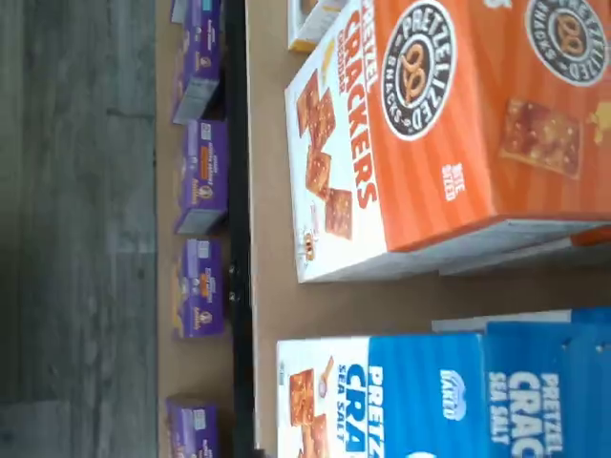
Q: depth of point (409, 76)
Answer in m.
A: 0.246 meters
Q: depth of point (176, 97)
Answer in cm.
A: 100.7 centimeters
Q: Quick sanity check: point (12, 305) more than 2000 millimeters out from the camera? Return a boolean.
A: False
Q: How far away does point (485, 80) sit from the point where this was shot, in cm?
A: 20.7 centimeters
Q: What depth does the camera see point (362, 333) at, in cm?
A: 39.8 centimeters
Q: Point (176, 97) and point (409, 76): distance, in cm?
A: 83.0 centimeters
